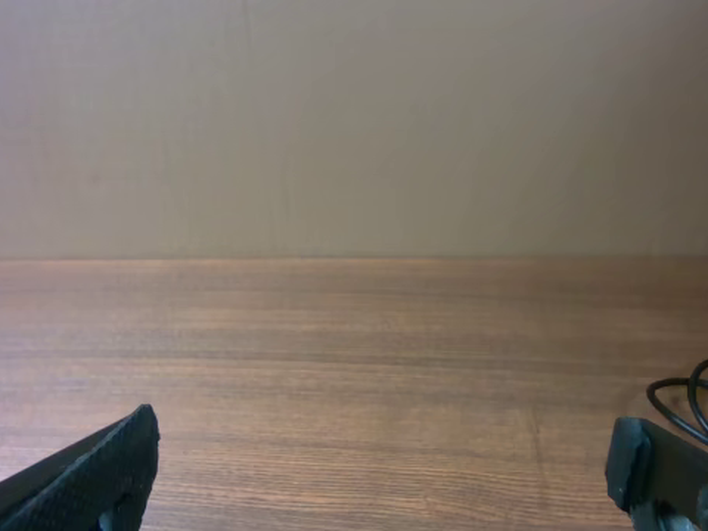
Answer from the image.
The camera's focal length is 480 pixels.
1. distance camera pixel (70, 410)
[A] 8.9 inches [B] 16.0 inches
B
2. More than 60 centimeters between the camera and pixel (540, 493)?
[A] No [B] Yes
A
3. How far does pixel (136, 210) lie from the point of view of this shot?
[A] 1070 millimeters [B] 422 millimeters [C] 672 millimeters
C
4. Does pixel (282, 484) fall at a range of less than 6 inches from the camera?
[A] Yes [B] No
B
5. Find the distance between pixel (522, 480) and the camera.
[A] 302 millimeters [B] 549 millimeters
A
